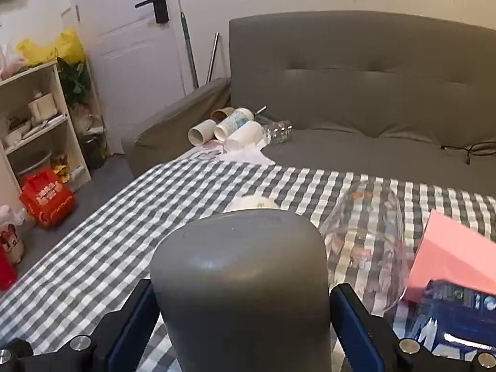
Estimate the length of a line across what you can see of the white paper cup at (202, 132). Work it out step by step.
Real size: about 11.6 cm
Edges: (188, 140), (216, 125)
Size in pixels = sqrt((216 - 188)^2 + (140 - 125)^2) = 32 px
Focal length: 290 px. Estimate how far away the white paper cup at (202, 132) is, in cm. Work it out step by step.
Depth = focal length * real size / size in pixels = 290 * 11.6 / 32 = 105.1 cm
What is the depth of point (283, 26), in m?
0.94
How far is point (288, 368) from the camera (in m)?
0.09
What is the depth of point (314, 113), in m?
1.02
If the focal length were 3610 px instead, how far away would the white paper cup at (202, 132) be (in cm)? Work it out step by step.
Depth = focal length * real size / size in pixels = 3610 * 11.6 / 32 = 1308.6 cm
